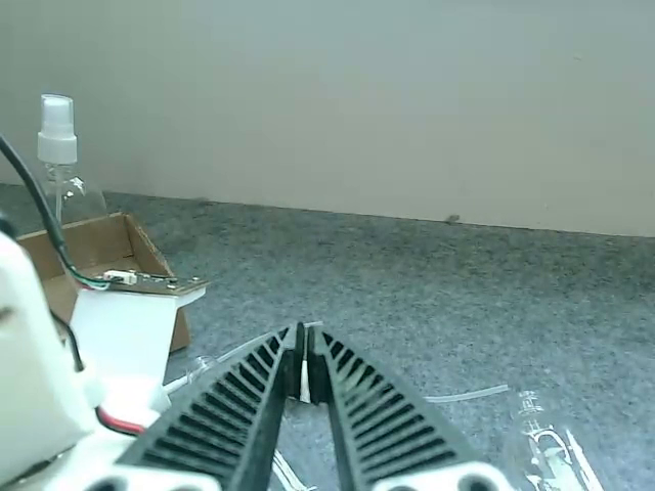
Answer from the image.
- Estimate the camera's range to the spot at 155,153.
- 0.500 meters.
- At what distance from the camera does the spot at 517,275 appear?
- 0.375 meters.
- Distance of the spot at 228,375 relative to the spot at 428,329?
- 0.232 meters.
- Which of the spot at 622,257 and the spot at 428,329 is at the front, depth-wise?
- The spot at 428,329.
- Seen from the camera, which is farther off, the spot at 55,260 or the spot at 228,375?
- The spot at 55,260.
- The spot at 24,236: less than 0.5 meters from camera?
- Yes.
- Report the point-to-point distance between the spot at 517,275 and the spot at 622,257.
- 0.100 meters.
